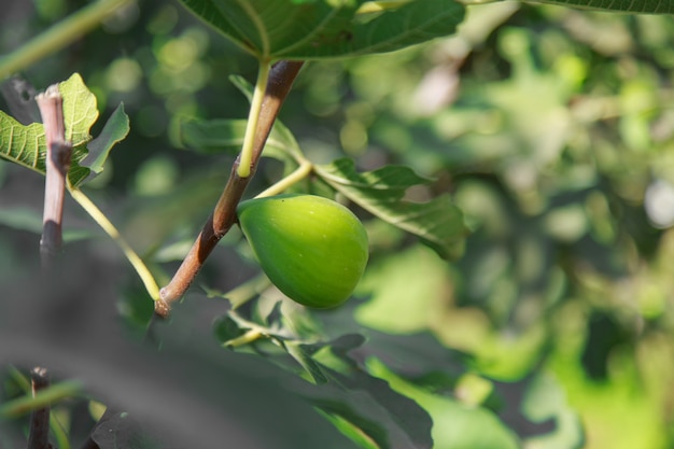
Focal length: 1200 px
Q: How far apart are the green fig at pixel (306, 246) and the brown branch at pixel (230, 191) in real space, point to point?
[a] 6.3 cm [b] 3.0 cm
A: [b]
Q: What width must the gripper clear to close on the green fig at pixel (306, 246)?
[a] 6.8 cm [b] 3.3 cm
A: [b]
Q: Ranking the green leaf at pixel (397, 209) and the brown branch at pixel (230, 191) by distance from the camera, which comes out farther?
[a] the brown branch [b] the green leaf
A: [b]
